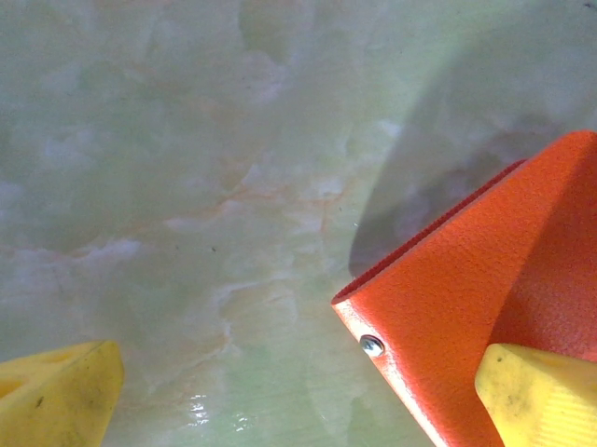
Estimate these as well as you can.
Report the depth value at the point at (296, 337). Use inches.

About 4 in

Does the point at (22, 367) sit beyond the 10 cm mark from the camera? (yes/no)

No

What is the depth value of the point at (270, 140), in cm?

About 10 cm

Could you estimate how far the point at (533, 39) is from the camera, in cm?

About 10 cm

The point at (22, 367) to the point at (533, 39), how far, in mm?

About 148 mm

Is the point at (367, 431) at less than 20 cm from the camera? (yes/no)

Yes

